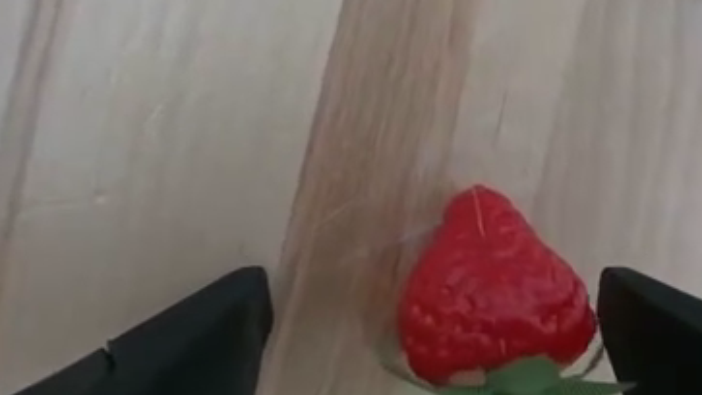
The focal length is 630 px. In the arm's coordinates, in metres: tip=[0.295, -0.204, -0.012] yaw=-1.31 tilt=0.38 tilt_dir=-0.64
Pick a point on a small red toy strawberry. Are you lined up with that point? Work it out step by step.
Small red toy strawberry: pixel (494, 310)
Spot straight below the gripper: (434, 301)
Offset right in the picture ≈ -0.002 m
Offset up in the picture ≈ 0.006 m
Picture right, in the arm's axes = (cos(yaw), sin(yaw)) = (cos(-1.31), sin(-1.31)) = (0.258, -0.966)
Picture up, in the arm's axes = (-sin(yaw), cos(yaw)) = (0.966, 0.258)
Move = offset right × picture right + offset up × picture up = -0.002 × (0.258, -0.966) + 0.006 × (0.966, 0.258) = (0.005, 0.003) m
Goal = tip + move = (0.295, -0.204) + (0.005, 0.003) = (0.300, -0.201) m
Length of the move = √(0.005² + 0.003²) = 0.006 m
Lined up (within 0.02 m)? 0.006 < 0.02, so yes
